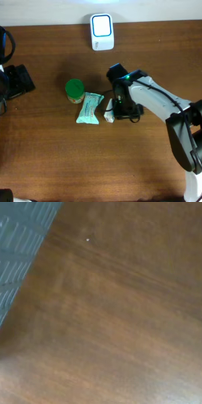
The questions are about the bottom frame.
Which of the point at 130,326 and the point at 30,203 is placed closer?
the point at 30,203

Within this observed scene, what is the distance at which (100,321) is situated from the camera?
39.7 cm

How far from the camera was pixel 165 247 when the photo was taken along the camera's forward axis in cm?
38.3

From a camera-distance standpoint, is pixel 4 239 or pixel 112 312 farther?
pixel 112 312

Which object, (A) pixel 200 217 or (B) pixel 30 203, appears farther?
(A) pixel 200 217

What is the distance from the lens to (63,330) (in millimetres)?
403

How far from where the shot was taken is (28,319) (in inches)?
16.01

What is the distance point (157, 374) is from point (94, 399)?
4.24 inches

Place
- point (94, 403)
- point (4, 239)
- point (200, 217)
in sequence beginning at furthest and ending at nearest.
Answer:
1. point (94, 403)
2. point (200, 217)
3. point (4, 239)

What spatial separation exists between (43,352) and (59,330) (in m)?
0.04

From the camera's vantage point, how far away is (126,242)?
38.7 cm

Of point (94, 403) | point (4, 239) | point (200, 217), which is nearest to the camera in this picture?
point (4, 239)

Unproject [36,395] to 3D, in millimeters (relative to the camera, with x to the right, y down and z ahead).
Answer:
(-103, 149, 415)

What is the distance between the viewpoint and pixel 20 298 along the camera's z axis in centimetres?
40.5

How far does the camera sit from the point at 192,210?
0.38 meters

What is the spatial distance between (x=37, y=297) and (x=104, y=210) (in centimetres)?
16.4

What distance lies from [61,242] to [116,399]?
257 millimetres

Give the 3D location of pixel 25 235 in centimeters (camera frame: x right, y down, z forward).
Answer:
(-7.9, -7.2, 28.5)

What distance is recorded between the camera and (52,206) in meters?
0.33

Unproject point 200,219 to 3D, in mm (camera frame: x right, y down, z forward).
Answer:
(145, -123, 376)

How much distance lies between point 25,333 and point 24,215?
0.21 metres

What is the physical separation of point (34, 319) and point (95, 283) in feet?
0.36

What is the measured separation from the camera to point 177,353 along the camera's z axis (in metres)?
0.39
